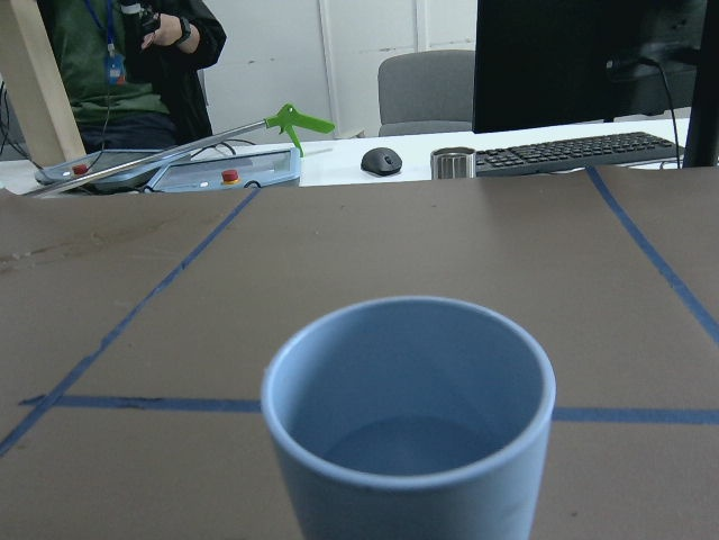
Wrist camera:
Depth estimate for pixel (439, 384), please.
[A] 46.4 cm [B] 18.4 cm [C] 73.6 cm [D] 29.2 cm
B
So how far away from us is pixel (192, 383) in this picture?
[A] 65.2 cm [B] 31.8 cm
B
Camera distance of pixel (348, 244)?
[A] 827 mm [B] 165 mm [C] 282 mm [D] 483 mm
D
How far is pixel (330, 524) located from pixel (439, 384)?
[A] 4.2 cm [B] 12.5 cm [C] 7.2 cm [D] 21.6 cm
C
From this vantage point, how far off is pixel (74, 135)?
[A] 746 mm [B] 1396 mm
B
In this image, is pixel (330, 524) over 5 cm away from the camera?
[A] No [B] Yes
B
